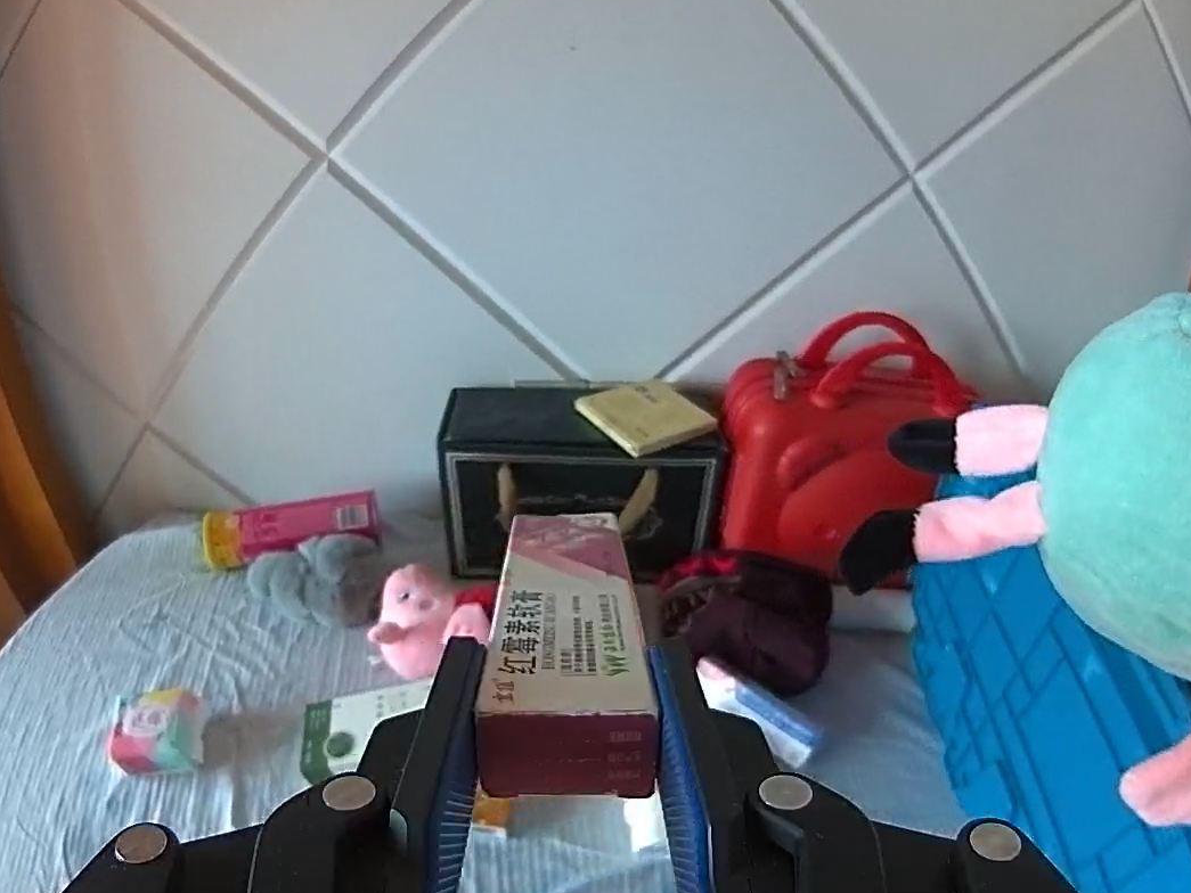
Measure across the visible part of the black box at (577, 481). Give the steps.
True span ≈ 28.3 cm
Opposite edges: (439, 479), (724, 485)
Span in pixels = √((724 - 439)² + (485 - 479)²) = 285 px
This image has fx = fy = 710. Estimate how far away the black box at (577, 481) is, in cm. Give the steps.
Distance from the camera = focal length · true span / span in pixels = 710 · 28.3 / 285 = 70.5 cm
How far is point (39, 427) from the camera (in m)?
0.712
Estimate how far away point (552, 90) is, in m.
0.591
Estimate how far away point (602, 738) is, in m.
0.103
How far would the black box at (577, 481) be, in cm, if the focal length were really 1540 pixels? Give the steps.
Distance from the camera = focal length · true span / span in pixels = 1540 · 28.3 / 285 = 152.9 cm
